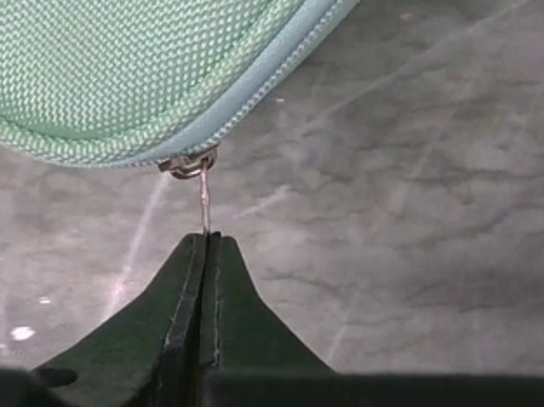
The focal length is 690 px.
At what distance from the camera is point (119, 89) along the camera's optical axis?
125 mm

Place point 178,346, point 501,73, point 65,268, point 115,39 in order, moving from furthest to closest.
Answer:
point 65,268 → point 501,73 → point 115,39 → point 178,346

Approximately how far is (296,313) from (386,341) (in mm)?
31

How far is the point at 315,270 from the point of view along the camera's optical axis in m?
0.230

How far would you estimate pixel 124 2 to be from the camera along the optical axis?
0.400 ft

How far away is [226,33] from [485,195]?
0.127 meters

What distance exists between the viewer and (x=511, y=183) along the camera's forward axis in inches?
8.66

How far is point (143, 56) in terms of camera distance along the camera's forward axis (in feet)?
0.407

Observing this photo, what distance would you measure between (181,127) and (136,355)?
0.055 metres

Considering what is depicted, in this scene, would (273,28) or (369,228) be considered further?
(369,228)

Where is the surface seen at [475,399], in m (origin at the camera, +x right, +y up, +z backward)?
(0.010, -0.009, -0.034)

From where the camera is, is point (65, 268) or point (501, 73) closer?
point (501, 73)

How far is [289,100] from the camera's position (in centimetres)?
22.3

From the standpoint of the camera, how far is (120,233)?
0.235 meters

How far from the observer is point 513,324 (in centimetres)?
22.6

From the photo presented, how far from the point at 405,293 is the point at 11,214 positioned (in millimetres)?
139

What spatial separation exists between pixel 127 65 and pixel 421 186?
0.411 ft

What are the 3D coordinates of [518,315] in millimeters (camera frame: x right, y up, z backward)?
(79, -36, -225)

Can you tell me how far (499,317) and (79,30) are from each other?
16.5 centimetres

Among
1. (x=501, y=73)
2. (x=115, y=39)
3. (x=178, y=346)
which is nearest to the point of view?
(x=178, y=346)

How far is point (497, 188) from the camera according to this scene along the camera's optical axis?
221 millimetres

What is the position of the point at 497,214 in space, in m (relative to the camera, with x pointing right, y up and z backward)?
(0.072, -0.003, -0.222)

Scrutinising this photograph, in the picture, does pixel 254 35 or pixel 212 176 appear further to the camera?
pixel 212 176
